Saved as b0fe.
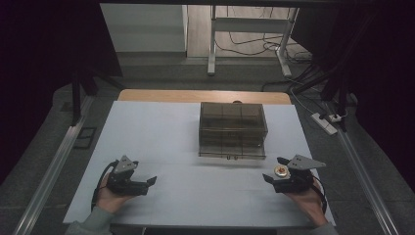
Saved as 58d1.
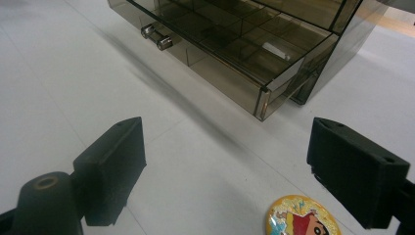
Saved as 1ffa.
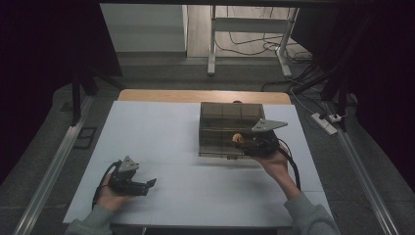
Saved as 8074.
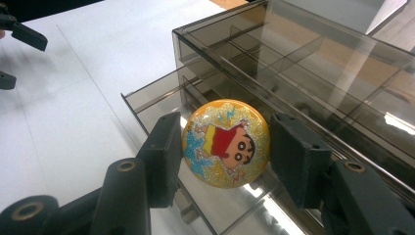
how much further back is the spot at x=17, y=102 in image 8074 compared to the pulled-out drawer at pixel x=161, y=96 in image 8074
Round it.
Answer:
2 inches
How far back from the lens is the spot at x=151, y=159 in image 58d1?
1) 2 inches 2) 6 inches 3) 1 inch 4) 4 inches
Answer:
2)
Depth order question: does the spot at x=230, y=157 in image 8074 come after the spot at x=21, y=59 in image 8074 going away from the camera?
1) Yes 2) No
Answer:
2)
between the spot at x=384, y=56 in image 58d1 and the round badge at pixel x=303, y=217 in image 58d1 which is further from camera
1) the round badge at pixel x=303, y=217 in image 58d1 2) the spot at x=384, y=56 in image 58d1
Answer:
2)
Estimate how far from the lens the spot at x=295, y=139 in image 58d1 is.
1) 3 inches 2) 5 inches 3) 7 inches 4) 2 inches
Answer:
3)
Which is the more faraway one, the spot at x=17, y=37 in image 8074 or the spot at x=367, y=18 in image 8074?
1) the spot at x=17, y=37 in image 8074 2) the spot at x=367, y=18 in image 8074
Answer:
2)
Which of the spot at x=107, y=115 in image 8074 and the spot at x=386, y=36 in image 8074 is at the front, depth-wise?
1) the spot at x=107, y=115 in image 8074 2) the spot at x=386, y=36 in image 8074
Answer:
1)
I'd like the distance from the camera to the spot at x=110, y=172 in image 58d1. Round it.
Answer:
3 inches
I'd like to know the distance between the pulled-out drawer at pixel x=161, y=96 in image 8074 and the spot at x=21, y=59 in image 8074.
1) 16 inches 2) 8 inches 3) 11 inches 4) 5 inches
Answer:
3)
